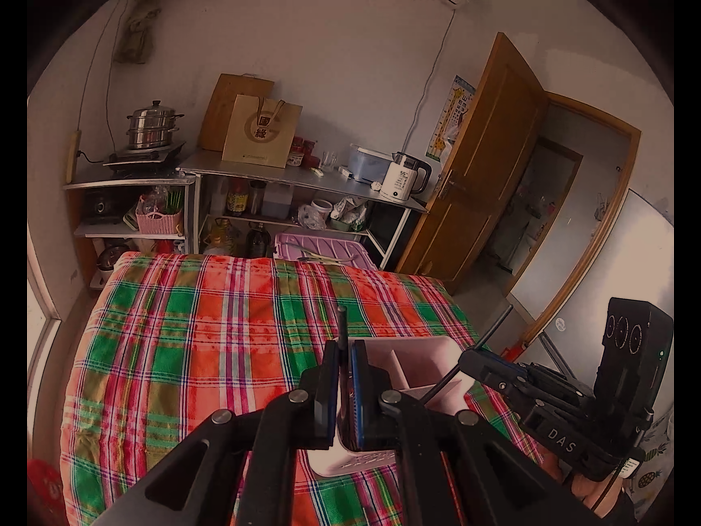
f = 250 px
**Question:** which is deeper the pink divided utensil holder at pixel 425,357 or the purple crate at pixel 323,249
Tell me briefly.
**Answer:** Looks like the purple crate.

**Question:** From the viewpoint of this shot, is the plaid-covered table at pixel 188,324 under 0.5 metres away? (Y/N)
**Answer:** Y.

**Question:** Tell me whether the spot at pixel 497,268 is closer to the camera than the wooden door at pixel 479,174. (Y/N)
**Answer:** N.

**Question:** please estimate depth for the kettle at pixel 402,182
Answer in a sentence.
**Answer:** The camera is 1.10 metres from the kettle at pixel 402,182.

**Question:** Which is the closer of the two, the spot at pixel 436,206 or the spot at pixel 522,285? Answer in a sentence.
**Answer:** The spot at pixel 436,206 is closer to the camera.

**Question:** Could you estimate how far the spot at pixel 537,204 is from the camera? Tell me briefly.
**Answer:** About 2.85 metres.

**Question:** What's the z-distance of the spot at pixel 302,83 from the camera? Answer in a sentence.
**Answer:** I'd say 1.00 metres.

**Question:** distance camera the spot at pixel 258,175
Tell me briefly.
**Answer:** 0.88 metres.

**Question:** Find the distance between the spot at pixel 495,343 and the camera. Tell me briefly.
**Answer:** About 1.80 metres from the camera.

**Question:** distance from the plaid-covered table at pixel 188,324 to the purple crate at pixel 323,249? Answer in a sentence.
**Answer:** I'd say 1.09 metres.

